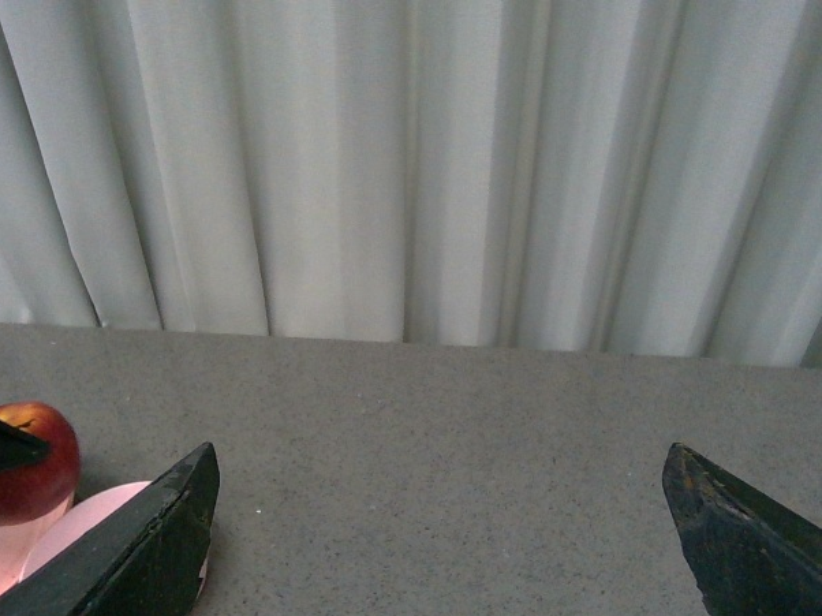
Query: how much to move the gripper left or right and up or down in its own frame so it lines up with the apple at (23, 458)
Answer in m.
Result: To line the gripper up with the apple at (23, 458) in its own frame, it should move 0.227 meters to the left and 0.157 meters down.
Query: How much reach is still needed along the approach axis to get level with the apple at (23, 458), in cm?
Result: In the gripper's forward direction, the gap from the tips to the apple at (23, 458) measures 16.7 centimeters.
